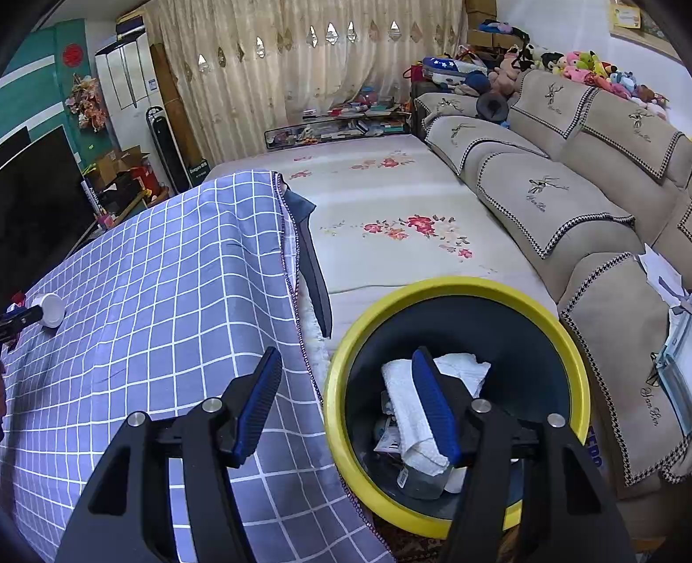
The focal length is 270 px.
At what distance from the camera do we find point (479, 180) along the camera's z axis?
1.093 metres

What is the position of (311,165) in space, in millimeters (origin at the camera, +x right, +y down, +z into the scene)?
(-228, -767, 1680)

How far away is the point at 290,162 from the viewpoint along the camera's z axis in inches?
70.06

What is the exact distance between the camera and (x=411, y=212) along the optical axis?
1.164 meters

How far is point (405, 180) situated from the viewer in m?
1.391

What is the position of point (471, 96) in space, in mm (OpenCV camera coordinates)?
(893, -1323, 1447)

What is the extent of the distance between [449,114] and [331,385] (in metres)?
1.856

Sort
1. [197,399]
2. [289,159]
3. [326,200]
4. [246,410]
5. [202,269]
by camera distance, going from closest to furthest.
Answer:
1. [246,410]
2. [197,399]
3. [202,269]
4. [326,200]
5. [289,159]

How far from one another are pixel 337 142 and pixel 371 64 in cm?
91.5

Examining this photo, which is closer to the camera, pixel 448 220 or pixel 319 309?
pixel 319 309

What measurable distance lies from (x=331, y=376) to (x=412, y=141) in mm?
2097

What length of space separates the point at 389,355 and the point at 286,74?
263.3 cm

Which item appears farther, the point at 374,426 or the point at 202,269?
the point at 374,426

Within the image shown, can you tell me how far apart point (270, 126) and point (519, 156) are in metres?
2.160

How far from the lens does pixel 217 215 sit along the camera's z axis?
283mm

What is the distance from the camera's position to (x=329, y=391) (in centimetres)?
18.6

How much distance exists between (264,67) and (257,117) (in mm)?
512

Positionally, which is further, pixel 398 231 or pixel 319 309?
pixel 398 231

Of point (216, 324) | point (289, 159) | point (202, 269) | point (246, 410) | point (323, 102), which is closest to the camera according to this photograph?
point (246, 410)

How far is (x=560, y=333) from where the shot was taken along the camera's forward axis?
0.617 ft

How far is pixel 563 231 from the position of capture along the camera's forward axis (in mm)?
633

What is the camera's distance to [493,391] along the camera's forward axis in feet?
0.923

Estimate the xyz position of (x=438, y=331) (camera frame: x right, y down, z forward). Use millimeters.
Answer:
(96, 52, 267)
